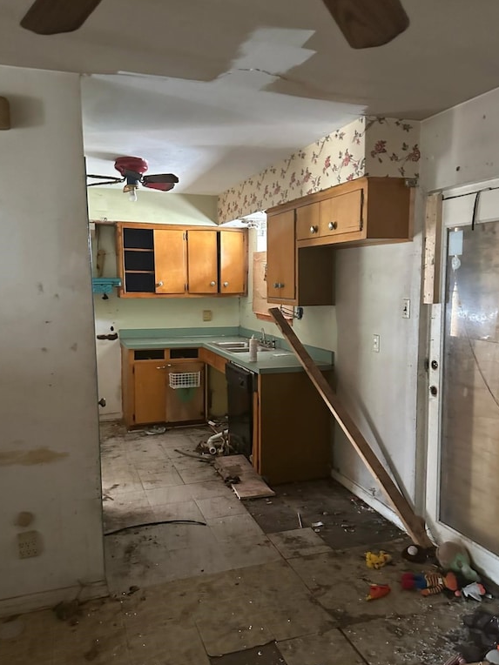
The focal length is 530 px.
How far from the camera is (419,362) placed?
121 inches

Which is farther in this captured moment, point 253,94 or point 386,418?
point 386,418

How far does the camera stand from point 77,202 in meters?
2.37

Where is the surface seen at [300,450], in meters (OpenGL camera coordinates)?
(0.38, -0.90, -3.98)

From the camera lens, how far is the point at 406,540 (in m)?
3.10

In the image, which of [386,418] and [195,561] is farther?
[386,418]

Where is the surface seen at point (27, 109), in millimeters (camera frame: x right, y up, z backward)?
(-948, 952, -2272)

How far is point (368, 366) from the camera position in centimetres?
359

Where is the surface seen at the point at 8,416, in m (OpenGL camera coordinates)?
(-1.08, -0.38, -2.35)

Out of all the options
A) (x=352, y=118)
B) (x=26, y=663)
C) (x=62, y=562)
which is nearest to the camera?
(x=26, y=663)

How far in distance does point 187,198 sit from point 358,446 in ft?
11.3

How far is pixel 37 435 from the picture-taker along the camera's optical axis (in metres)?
2.40

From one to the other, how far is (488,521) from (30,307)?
8.18ft

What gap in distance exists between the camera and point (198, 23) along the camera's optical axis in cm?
187

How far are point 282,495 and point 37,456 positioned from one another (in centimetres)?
190

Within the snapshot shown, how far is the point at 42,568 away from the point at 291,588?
1200mm

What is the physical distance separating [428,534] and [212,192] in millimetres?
3940

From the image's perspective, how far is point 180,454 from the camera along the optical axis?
459cm

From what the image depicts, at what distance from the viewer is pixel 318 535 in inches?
124

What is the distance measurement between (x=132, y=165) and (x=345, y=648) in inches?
135

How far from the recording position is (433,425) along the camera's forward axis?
119 inches

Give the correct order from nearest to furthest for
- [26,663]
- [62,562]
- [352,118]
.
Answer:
1. [26,663]
2. [62,562]
3. [352,118]

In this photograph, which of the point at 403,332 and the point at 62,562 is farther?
the point at 403,332
